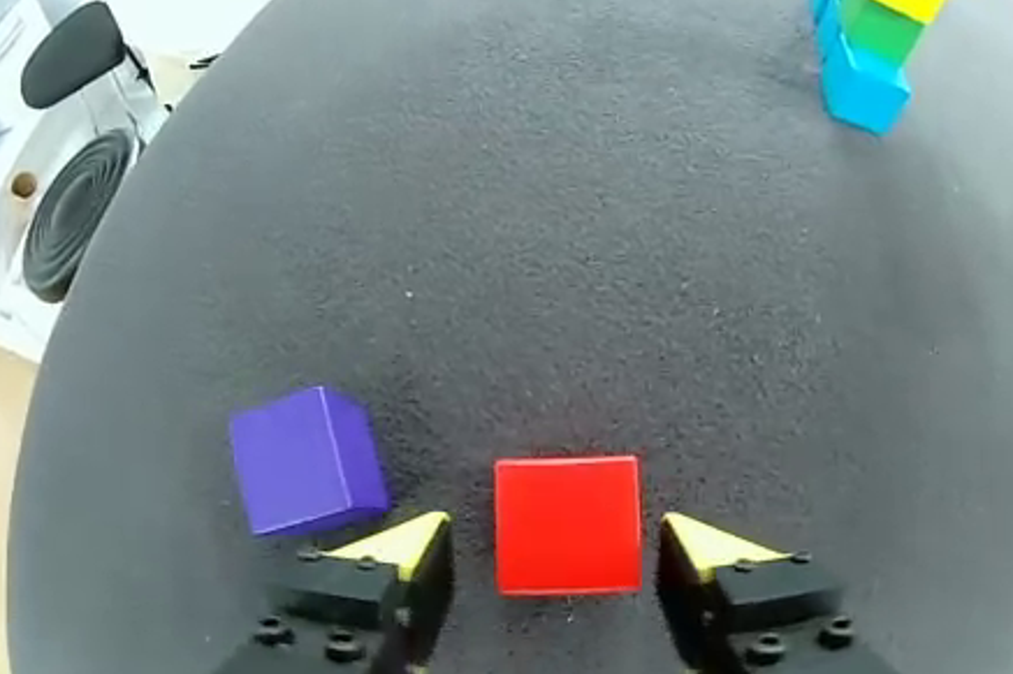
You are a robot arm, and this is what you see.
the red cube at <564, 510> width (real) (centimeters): 3.0
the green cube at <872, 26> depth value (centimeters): 13.7
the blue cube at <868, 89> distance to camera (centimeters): 15.5
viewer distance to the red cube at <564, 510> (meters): 0.100
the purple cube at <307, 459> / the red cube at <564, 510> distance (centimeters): 6.1
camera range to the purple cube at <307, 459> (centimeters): 10.3
